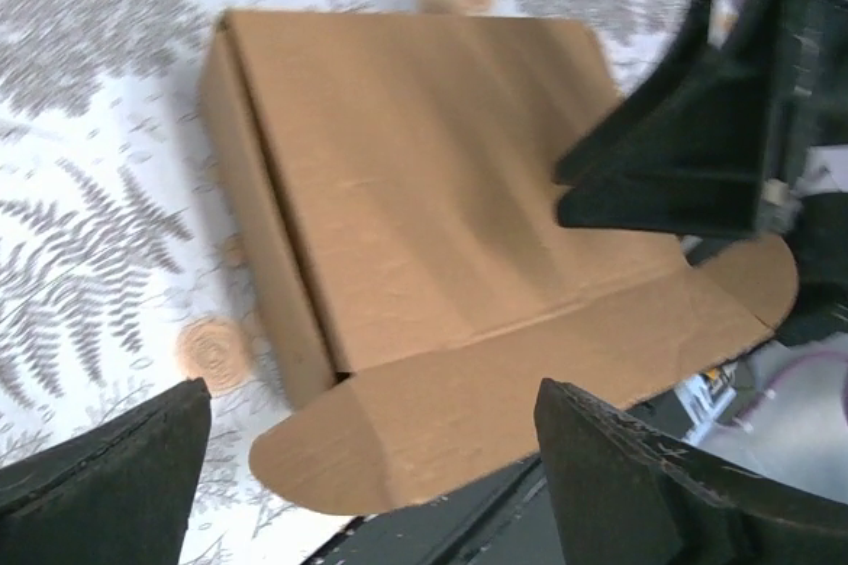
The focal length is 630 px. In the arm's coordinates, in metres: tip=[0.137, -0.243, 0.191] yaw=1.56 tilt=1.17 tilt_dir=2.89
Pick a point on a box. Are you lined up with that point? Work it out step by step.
Box: pixel (393, 120)
Where the gripper would land if it went straight down: (199, 430)
Error right in the picture ≈ 0.073 m
Error up in the picture ≈ 0.154 m
Picture right, in the arm's axes = (cos(yaw), sin(yaw)) = (cos(1.56), sin(1.56)) = (0.011, 1.000)
Picture up, in the arm's axes = (-sin(yaw), cos(yaw)) = (-1.000, 0.011)
Move = error right × picture right + error up × picture up = 0.073 × (0.011, 1.000) + 0.154 × (-1.000, 0.011) = (-0.153, 0.075) m
Goal = tip + move = (0.137, -0.243) + (-0.153, 0.075) = (-0.016, -0.168) m
Distance to move = √((-0.153)² + 0.075²) = 0.170 m
Lined up (within 0.02 m)? 0.170 ≥ 0.02, so no
